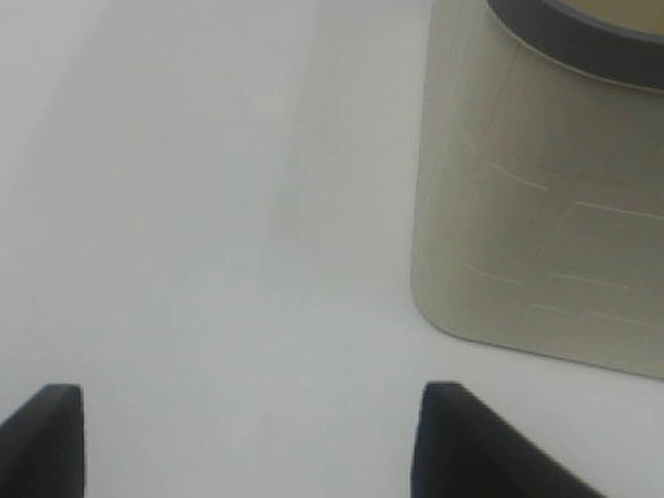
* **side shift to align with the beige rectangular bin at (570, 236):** 14 cm right
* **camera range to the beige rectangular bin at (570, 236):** 32 cm
